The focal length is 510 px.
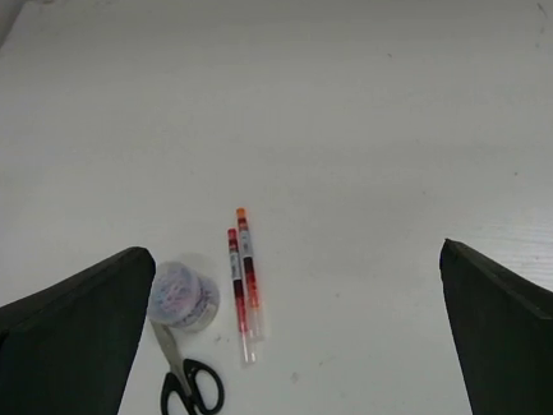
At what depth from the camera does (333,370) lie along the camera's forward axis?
0.446 m

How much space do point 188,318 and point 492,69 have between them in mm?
400

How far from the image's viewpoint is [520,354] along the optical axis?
91 mm

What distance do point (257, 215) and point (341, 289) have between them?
0.414ft

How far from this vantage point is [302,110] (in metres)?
0.579

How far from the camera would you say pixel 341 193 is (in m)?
0.515

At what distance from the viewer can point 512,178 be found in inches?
17.93

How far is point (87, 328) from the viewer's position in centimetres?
11.3

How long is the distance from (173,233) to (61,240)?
6.10 inches

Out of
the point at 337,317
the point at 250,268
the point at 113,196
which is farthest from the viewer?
the point at 113,196

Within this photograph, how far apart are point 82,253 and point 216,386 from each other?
24.2cm

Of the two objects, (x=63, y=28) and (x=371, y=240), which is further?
(x=63, y=28)

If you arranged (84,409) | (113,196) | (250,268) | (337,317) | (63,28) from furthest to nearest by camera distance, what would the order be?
(63,28), (113,196), (250,268), (337,317), (84,409)

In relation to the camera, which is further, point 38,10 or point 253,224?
point 38,10

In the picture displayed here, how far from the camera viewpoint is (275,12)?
0.668 meters

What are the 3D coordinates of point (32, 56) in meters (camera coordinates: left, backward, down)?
(0.389, -0.822, -0.241)

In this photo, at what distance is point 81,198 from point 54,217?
4.2 cm

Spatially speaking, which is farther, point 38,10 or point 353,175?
point 38,10

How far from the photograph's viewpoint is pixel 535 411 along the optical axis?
0.278 feet

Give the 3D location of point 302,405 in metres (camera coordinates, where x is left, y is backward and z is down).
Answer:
(-0.023, -0.445, 0.173)

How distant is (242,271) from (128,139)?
0.853 ft

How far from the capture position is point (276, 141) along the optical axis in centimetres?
57.4

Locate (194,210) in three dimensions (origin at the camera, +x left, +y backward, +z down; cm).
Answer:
(9.1, -57.5, 0.3)
